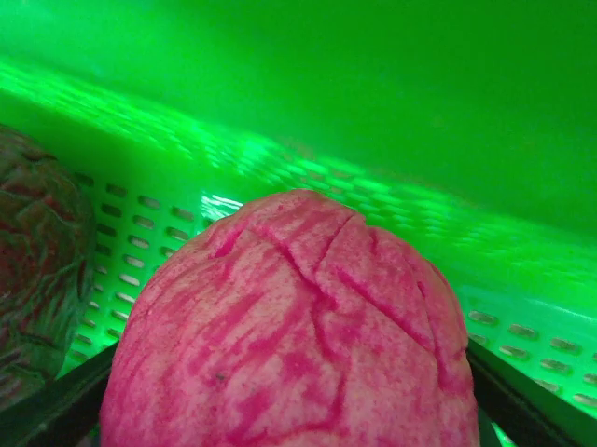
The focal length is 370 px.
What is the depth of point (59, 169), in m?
0.10
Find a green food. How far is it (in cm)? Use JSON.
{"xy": [47, 213], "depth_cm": 8.9}
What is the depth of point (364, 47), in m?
0.10
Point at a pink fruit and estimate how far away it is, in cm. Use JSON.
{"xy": [297, 326], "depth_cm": 6.1}
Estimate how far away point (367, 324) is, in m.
0.06
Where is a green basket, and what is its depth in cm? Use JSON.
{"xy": [481, 186], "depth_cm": 10.2}
